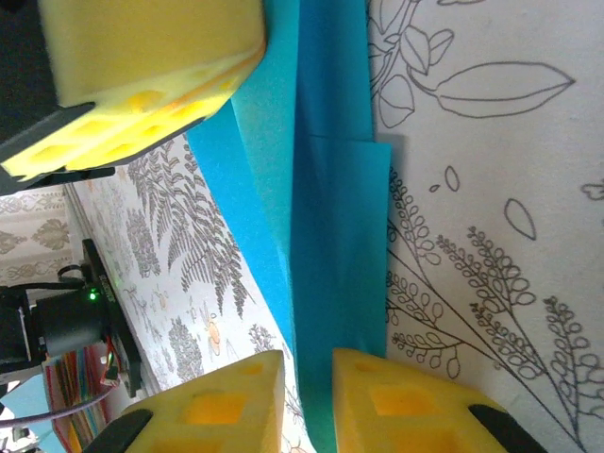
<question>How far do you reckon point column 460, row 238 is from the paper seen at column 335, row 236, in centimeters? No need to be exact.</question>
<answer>3 cm</answer>
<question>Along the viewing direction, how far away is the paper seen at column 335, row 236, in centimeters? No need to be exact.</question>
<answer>9 cm</answer>
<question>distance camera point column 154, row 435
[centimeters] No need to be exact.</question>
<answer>6 cm</answer>
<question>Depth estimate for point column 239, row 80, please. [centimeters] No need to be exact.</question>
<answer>8 cm</answer>
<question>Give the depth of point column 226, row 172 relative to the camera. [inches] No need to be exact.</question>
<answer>5 in</answer>
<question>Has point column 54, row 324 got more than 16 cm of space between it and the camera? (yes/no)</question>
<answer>Yes</answer>
